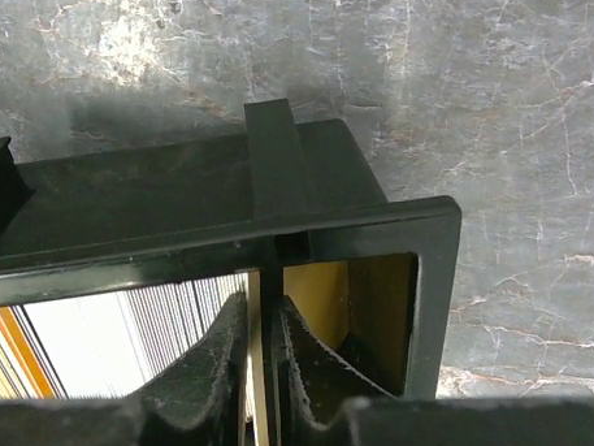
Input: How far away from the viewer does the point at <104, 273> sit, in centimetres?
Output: 10.9 cm.
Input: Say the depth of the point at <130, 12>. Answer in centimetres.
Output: 17.5 cm.
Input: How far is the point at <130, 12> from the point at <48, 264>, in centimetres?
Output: 10.6 cm.
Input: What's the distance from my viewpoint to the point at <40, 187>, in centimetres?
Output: 16.9 cm.
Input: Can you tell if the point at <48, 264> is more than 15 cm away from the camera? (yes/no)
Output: No.
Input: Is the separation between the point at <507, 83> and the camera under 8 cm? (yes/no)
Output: No.
